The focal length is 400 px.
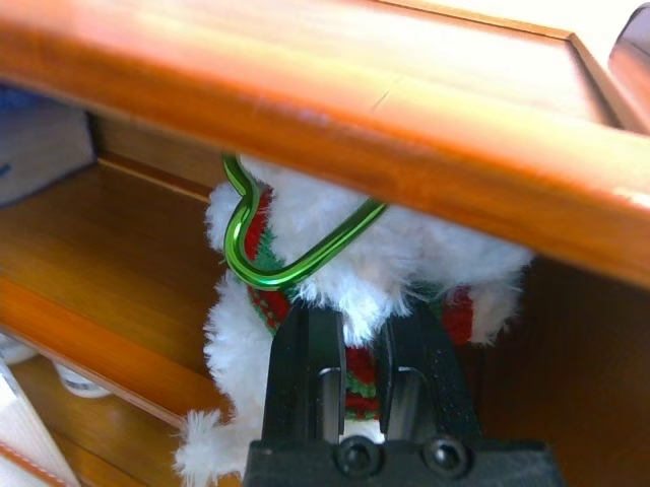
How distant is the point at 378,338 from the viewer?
0.083m

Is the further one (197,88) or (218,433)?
(218,433)

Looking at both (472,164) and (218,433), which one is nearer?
(472,164)

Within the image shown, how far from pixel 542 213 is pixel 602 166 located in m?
0.014

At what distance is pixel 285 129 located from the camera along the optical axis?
2.97 inches

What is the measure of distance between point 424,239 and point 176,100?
0.059m

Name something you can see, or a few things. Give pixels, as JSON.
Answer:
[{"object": "label", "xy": [76, 380]}]

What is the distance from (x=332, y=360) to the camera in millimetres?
75

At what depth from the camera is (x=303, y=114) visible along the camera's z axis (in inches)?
2.90

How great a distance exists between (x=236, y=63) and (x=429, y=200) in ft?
0.157

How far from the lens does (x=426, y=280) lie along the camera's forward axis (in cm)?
8.6

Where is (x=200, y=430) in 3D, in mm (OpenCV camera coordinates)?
(-38, 60, 127)

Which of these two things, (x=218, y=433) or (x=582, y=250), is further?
(x=218, y=433)

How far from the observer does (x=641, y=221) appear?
0.222 ft

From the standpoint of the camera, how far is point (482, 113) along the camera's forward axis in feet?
0.263

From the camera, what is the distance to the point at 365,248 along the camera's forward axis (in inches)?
3.26

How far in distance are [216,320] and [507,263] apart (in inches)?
3.30

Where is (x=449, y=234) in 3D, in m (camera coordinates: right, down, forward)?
(0.027, -0.002, 0.082)
